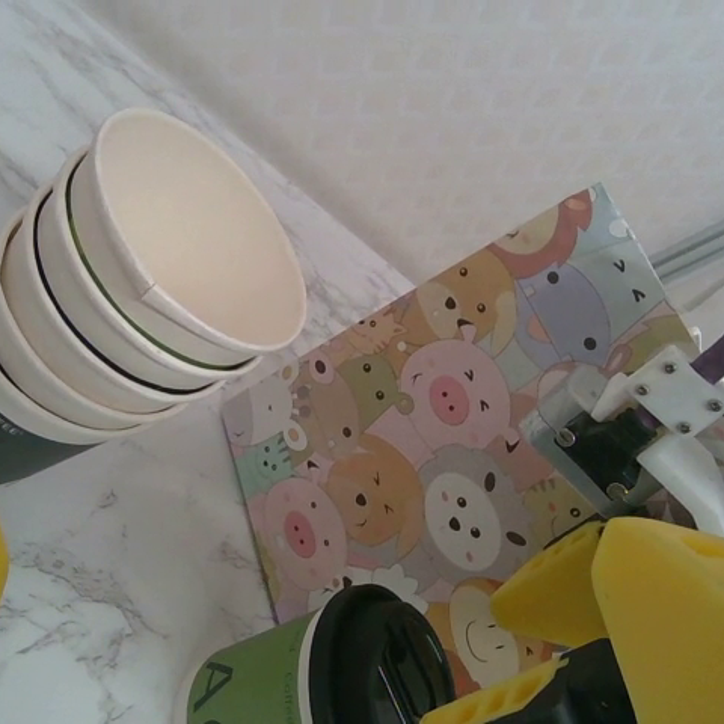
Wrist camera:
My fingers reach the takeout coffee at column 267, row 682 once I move one inch left, seven inches down and three inches forward.
